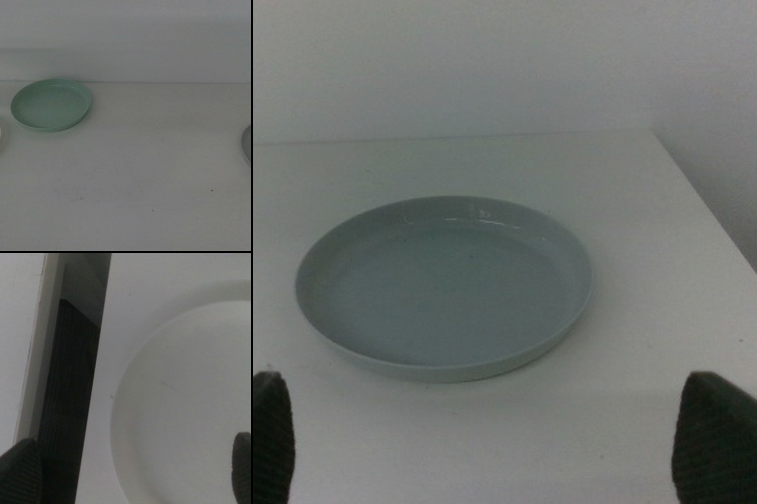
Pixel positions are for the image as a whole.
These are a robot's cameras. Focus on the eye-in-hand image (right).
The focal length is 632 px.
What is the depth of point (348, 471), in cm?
29.6
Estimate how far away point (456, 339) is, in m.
0.364
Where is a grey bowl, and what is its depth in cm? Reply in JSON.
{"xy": [443, 285], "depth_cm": 40.7}
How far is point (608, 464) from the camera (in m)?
0.294
